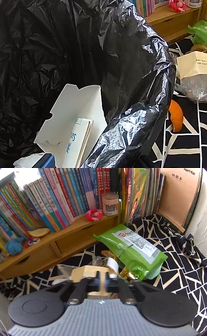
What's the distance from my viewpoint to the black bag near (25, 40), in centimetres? 31.6 centimetres
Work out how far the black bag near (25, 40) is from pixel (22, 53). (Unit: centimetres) 2.1 centimetres
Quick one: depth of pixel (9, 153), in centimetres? 34.7 centimetres
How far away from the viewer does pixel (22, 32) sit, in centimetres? 30.8 centimetres
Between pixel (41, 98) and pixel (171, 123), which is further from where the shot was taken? pixel (171, 123)
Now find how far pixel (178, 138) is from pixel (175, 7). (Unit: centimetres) 37.8 centimetres
